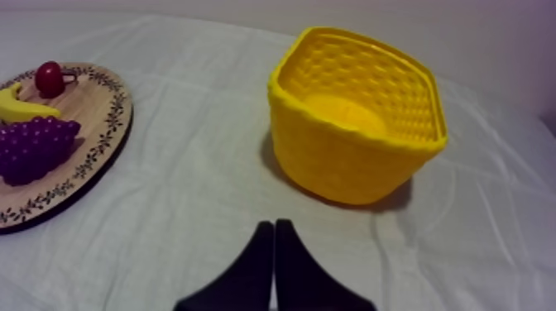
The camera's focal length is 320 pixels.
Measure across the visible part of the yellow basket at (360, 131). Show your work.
Actual size ≈ 16.1 cm
Edge pixels: (270, 79), (429, 158)
Size in pixels = sqrt((429 - 270)^2 + (158 - 79)^2) = 178 px
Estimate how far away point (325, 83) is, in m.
0.458
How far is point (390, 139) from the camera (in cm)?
25.9
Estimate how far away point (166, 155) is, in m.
0.342
